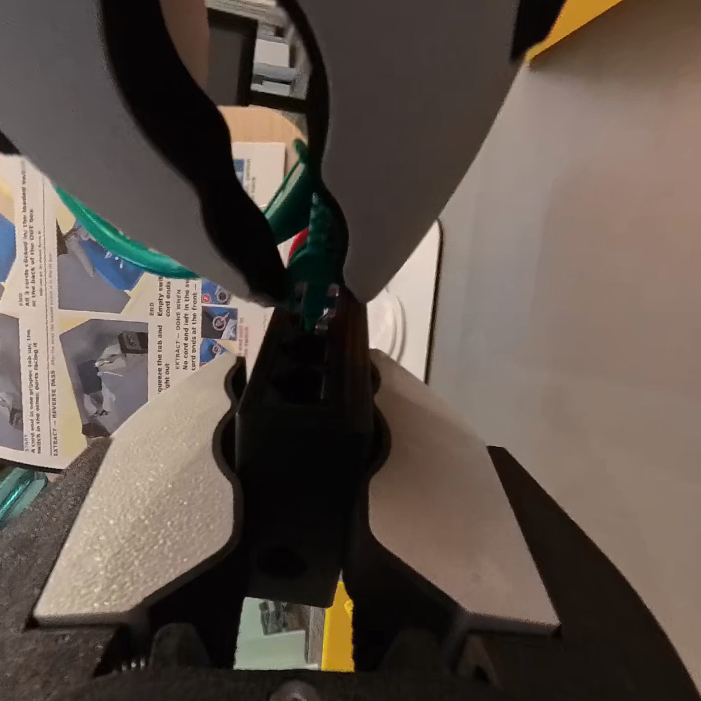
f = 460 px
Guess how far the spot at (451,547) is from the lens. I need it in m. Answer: 0.072 m
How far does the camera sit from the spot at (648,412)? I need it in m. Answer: 0.240 m
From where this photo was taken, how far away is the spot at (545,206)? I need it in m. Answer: 0.312 m
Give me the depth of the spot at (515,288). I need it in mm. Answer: 333 mm
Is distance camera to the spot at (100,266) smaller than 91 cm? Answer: yes
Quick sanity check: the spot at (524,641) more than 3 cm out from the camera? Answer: yes
